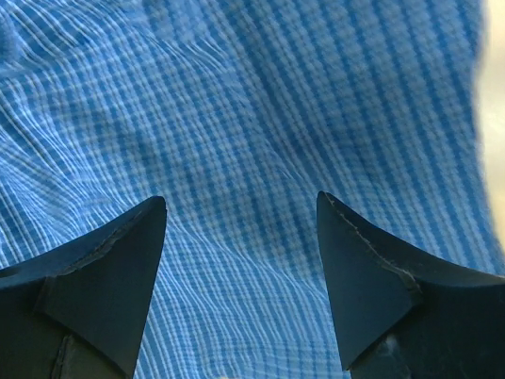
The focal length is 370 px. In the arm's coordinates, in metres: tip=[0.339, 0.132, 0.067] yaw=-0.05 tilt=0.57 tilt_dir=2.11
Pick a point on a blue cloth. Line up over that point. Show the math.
Blue cloth: at (231, 72)
Going straight down, the gripper lands at: (270, 163)
Error right in the picture ≈ -0.018 m
Error up in the picture ≈ 0.044 m
Picture right, in the arm's axes = (cos(yaw), sin(yaw)) = (cos(-0.05), sin(-0.05)) = (0.999, -0.050)
Picture up, in the arm's axes = (-sin(yaw), cos(yaw)) = (0.050, 0.999)
Move = error right * picture right + error up * picture up = -0.018 * (0.999, -0.050) + 0.044 * (0.050, 0.999) = (-0.016, 0.045) m
New position = tip + move = (0.339, 0.132) + (-0.016, 0.045) = (0.323, 0.177) m
Length of the move = sqrt((-0.016)^2 + 0.045^2) = 0.048 m
Already lined up (within 0.02 m)? 0.048 >= 0.02, so no
